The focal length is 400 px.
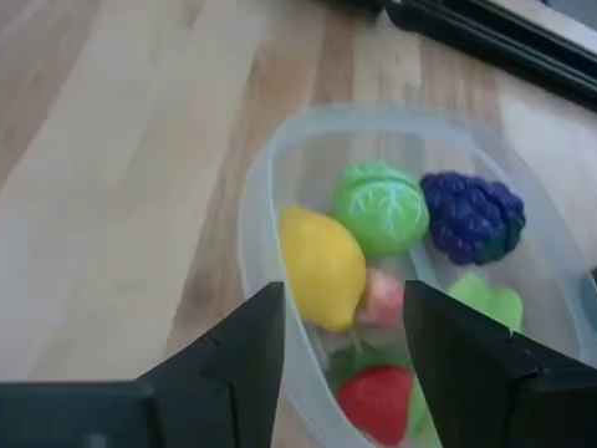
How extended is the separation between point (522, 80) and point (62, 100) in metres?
0.39

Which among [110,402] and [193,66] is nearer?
[110,402]

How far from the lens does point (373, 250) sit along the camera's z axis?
181mm

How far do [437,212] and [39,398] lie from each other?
207mm

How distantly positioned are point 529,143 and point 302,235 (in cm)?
26.4

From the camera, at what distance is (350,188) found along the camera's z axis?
189 millimetres

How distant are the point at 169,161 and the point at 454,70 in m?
0.26

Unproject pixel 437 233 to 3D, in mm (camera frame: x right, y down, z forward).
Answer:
(75, 5, 218)

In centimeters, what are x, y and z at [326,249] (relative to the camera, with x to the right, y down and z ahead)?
(1.1, 1.0, 16.5)

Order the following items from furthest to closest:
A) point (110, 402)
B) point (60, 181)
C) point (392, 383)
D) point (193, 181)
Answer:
1. point (193, 181)
2. point (60, 181)
3. point (392, 383)
4. point (110, 402)

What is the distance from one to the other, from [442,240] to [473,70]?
21.8 centimetres

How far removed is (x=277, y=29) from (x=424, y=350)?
0.878 feet

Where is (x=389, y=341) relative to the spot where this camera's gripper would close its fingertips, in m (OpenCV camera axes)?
(0.027, 0.032, 0.066)

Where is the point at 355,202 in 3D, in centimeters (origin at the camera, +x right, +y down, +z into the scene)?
(2.6, -1.0, 18.4)

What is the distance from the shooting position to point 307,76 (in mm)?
279

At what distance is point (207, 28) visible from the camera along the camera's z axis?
10.55 inches

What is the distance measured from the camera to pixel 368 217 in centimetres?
18.0

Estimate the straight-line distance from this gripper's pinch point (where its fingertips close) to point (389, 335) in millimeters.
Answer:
77

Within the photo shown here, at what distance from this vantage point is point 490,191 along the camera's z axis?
0.21 metres

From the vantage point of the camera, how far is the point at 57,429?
0.120ft

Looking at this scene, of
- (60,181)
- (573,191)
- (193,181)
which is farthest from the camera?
(573,191)

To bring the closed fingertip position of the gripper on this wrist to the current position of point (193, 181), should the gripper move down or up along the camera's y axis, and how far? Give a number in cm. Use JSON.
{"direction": "up", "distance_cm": 4.1}

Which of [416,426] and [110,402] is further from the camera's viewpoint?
[416,426]

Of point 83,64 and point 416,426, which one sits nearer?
point 416,426

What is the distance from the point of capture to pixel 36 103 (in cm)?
20.2

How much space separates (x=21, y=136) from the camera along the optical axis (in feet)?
0.63

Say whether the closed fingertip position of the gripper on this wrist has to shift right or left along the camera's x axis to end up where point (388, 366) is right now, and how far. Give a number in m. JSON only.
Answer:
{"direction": "right", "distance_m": 0.024}
